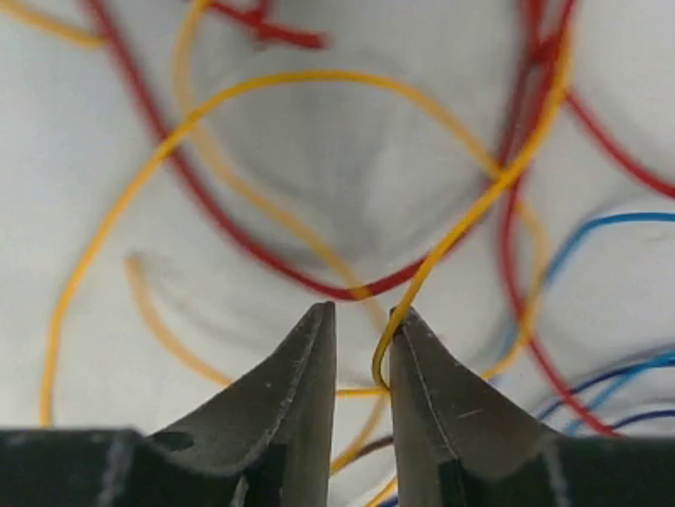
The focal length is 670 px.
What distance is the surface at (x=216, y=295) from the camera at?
It's about 0.168 meters away.
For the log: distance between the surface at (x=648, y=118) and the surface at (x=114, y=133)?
They're about 0.120 meters apart.
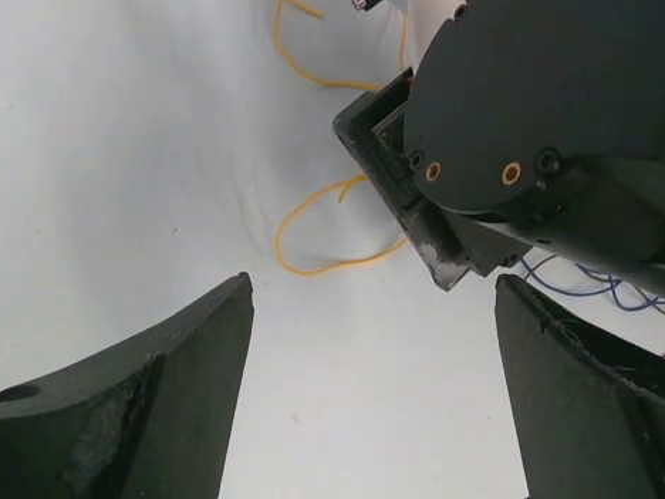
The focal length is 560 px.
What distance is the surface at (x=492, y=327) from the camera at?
It's about 0.340 meters away.
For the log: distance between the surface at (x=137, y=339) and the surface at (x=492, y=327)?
They're about 0.273 meters apart.
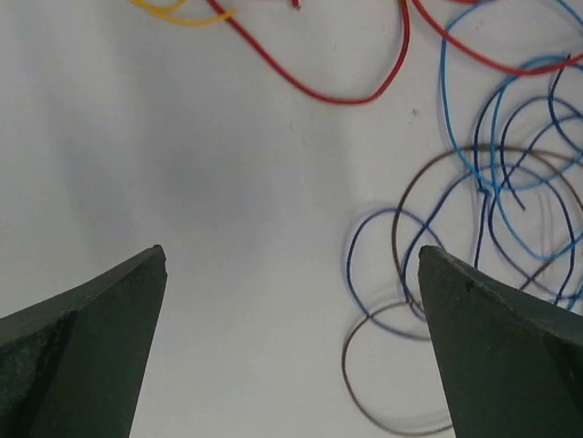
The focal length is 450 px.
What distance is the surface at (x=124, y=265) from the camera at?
It's about 0.128 meters away.
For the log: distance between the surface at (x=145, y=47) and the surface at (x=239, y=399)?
They're about 0.197 meters apart.
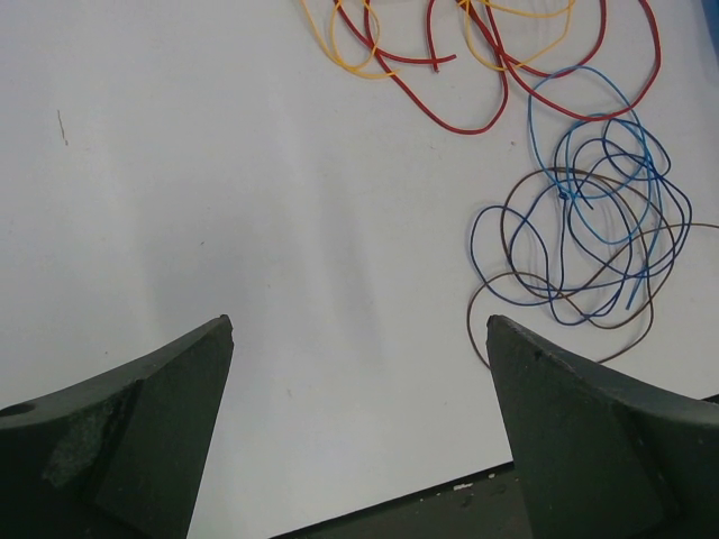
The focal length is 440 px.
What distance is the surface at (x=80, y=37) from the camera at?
It's about 0.305 meters away.
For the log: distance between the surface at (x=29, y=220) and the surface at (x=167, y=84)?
They're about 0.133 meters apart.
